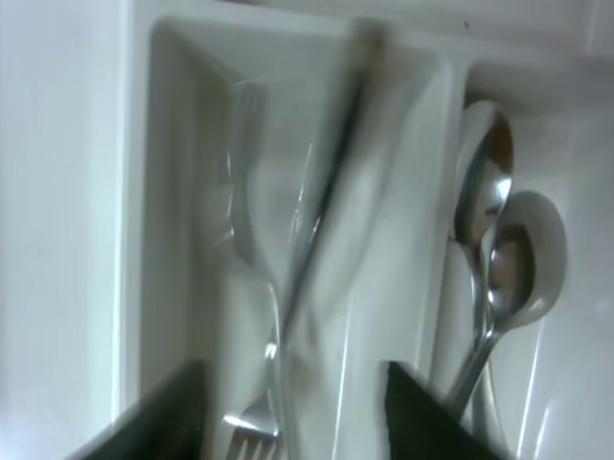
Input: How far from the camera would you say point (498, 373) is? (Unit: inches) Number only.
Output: 8.7
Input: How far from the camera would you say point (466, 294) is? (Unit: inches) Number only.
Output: 8.0
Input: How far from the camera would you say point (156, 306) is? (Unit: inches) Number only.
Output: 6.8
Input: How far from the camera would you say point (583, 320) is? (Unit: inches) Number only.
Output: 7.9
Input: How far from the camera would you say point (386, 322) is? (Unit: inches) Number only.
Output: 7.0
